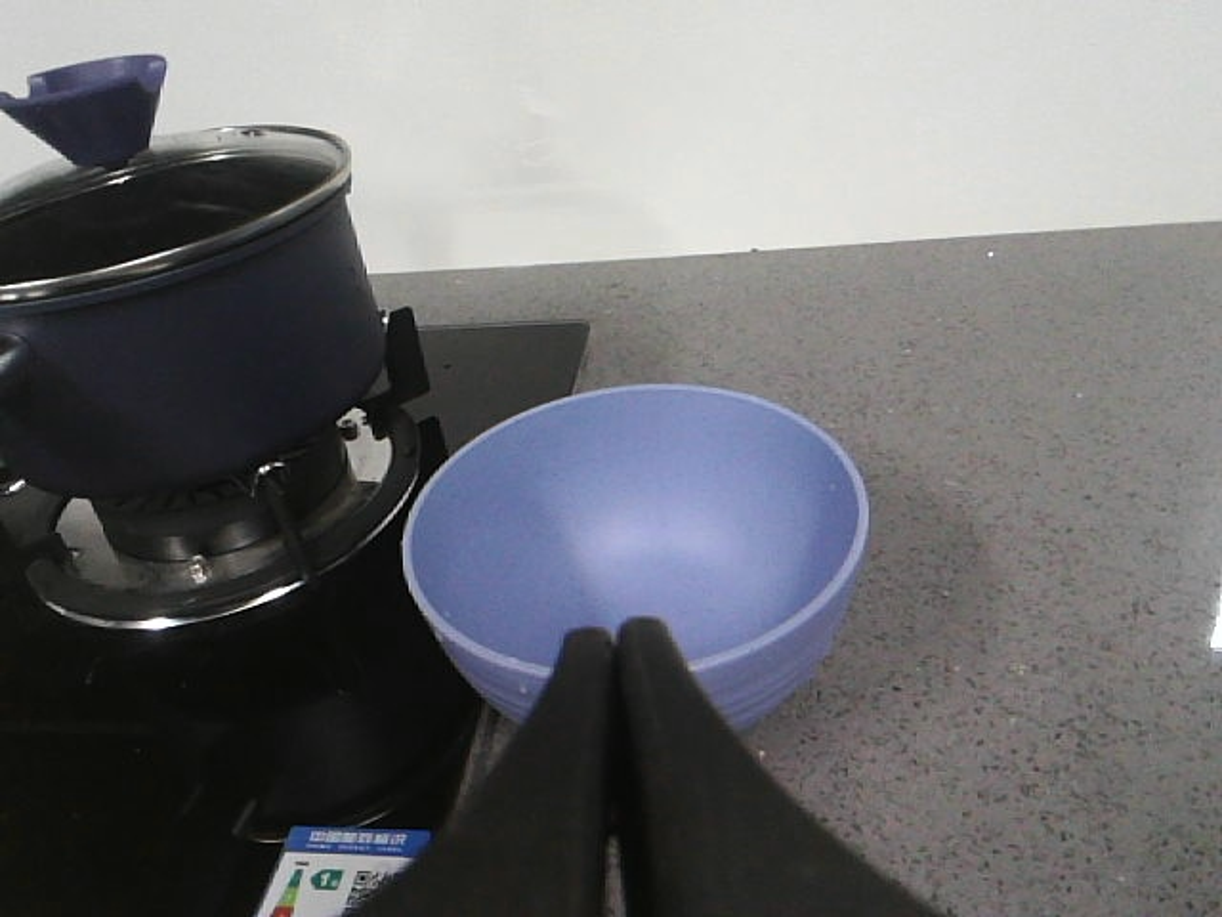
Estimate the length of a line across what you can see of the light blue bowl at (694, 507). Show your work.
Real span ≈ 14.1 cm
Edges: (403, 544), (857, 563)
Apparent span = √((857 − 403)² + (563 − 544)²) = 454 px
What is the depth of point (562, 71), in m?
0.593
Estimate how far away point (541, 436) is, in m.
0.361
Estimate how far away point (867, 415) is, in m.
0.465
